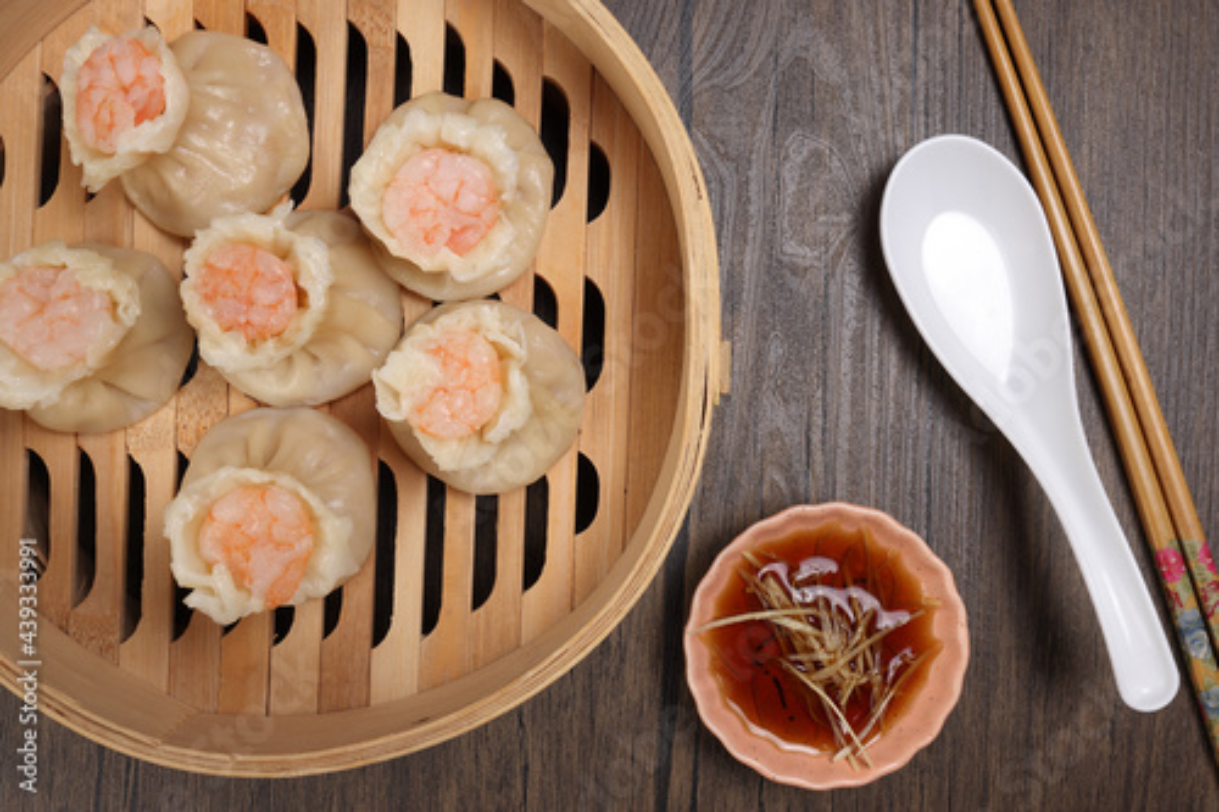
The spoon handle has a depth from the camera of 13 in.
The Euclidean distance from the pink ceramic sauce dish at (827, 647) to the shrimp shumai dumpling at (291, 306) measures 6 in.
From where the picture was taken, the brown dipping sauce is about 13 in away.
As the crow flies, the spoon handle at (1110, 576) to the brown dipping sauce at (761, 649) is 3 in.
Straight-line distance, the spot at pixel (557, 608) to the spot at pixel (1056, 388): 5 in.
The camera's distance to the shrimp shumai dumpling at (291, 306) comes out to 12 in.
